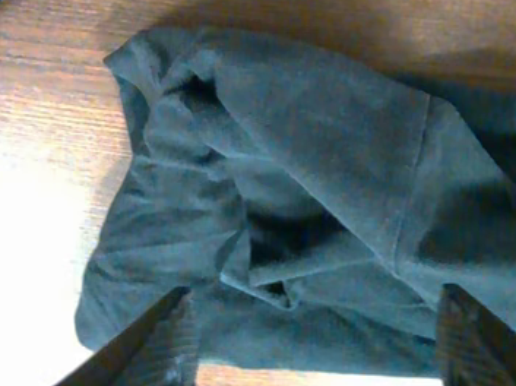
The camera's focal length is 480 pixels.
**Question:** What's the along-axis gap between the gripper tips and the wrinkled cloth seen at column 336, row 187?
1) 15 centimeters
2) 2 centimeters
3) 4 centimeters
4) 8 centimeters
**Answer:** 4

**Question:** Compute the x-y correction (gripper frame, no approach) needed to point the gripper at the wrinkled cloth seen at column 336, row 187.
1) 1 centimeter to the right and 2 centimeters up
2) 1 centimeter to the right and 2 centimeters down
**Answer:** 2

